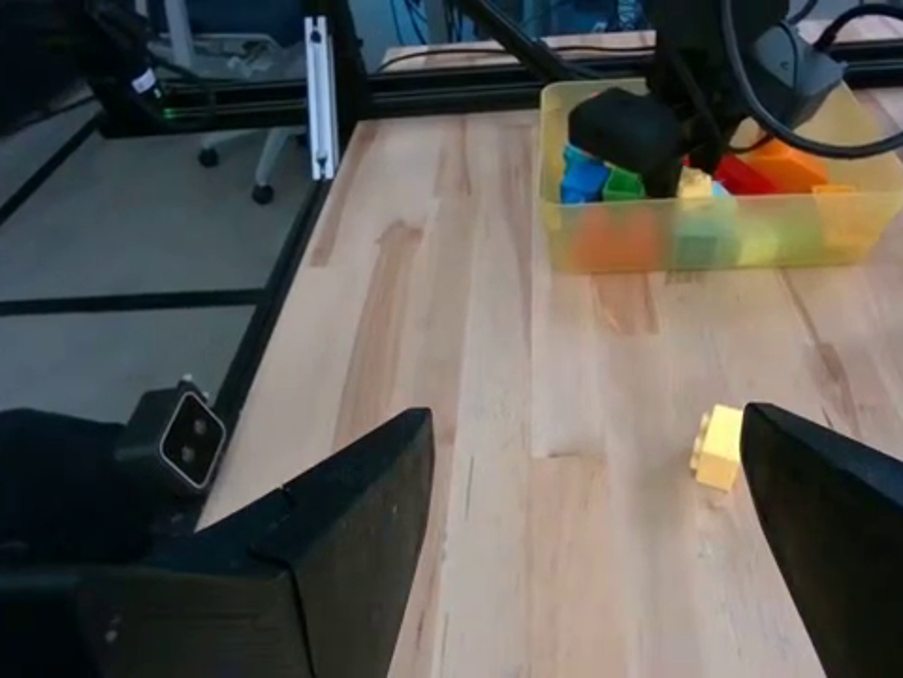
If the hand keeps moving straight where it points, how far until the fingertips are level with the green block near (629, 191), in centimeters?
36.8
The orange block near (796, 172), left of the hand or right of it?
right
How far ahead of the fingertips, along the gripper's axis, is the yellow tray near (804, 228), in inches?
13.0
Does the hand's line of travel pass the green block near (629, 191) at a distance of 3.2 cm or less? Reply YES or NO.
NO.
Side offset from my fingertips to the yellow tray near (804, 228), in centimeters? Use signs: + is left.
-17.0
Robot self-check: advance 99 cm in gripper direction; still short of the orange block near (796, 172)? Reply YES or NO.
NO.
